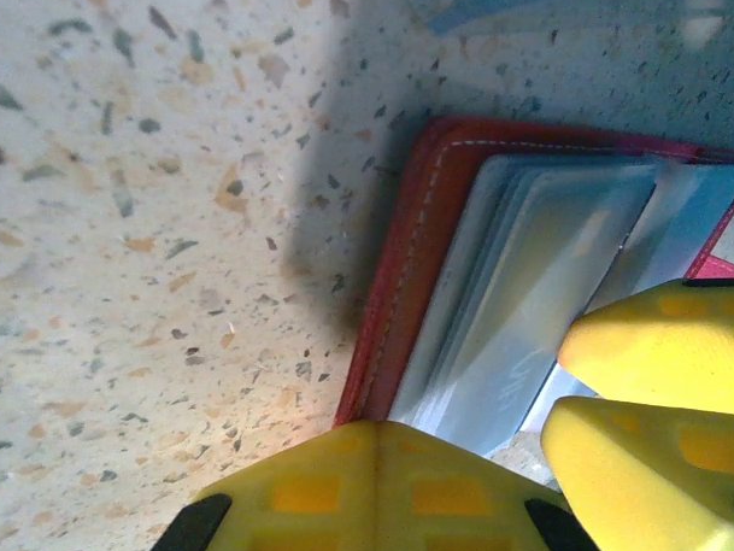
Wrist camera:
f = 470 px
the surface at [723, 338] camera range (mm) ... 108
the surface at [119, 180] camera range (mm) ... 48
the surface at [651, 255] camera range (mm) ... 140
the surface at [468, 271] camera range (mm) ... 84
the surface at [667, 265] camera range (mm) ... 155
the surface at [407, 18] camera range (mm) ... 57
